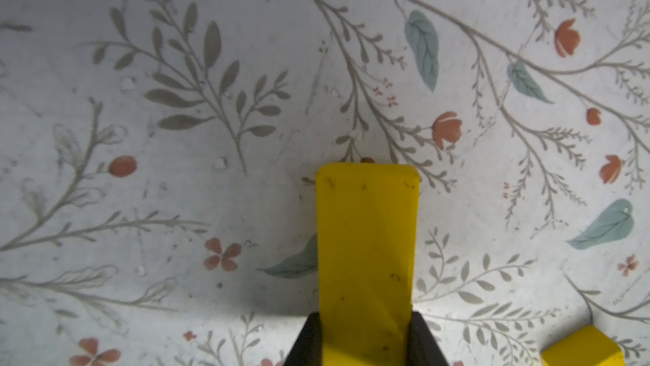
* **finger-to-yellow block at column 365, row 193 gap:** 50 mm
